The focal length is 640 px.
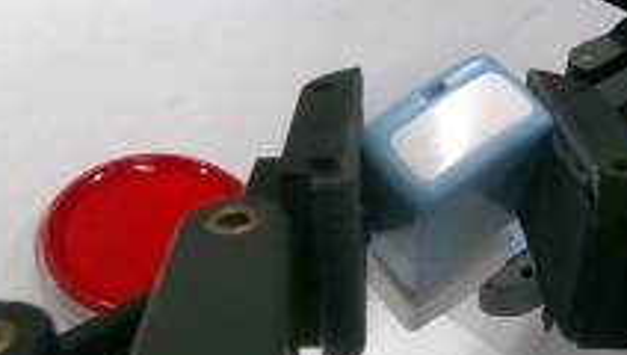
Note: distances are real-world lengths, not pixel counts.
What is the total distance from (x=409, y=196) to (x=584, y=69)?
113 millimetres

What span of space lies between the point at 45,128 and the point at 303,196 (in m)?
0.235

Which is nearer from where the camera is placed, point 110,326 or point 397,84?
point 110,326

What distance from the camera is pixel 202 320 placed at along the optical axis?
0.062 meters

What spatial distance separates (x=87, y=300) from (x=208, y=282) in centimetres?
16.2

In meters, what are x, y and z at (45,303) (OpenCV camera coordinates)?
(-0.088, 0.042, 0.228)

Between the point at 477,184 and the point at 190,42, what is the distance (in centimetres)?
28.0

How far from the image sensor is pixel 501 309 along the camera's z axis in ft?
0.524

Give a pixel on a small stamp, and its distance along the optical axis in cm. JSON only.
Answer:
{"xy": [456, 173], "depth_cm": 9.0}

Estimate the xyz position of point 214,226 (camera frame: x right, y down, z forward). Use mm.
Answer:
(-11, 6, 76)

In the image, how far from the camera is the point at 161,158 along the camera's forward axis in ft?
0.862

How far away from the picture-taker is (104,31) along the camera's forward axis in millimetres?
342

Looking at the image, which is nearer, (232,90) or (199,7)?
(232,90)

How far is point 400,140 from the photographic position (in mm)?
92

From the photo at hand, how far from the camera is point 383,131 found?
9.3 cm

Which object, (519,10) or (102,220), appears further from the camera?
(519,10)

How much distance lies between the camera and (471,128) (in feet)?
0.303

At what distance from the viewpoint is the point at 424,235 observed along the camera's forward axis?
94 mm
